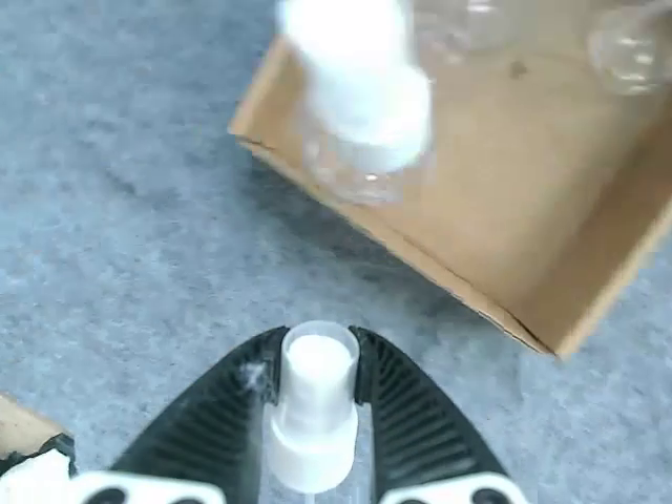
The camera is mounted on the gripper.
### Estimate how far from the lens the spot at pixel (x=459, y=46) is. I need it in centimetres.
Approximately 20.1 cm.

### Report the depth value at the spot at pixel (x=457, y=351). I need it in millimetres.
Approximately 224 mm.

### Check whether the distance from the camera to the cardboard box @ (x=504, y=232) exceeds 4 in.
Yes.

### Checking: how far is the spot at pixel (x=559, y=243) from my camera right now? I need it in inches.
Approximately 8.4 in.

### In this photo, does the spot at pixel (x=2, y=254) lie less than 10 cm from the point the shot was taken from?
No.

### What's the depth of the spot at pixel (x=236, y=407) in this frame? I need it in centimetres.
Approximately 9.7 cm.

